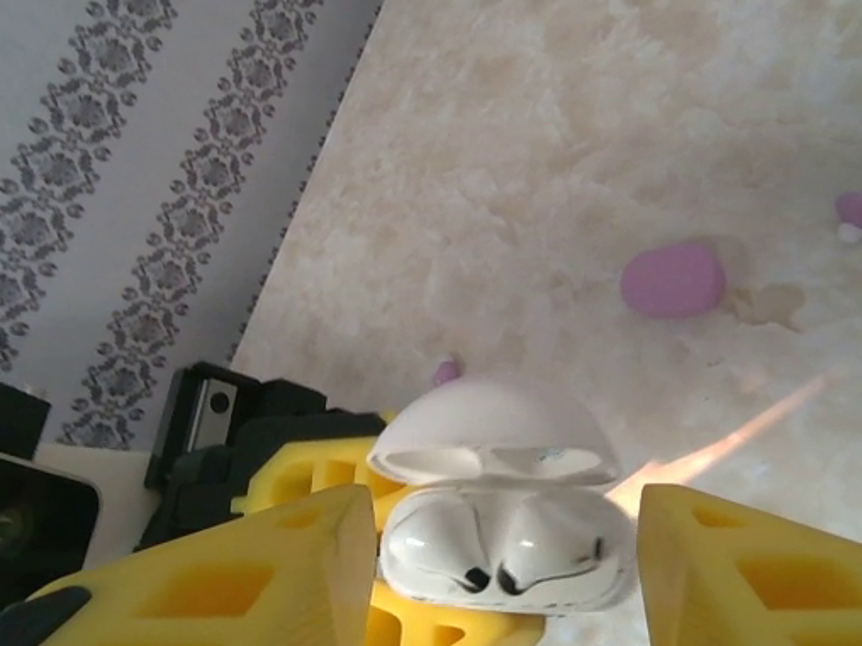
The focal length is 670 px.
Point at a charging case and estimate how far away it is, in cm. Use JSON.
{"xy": [496, 448], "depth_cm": 11.5}
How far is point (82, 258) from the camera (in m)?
0.64
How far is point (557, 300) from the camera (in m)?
0.47
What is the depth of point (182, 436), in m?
0.18
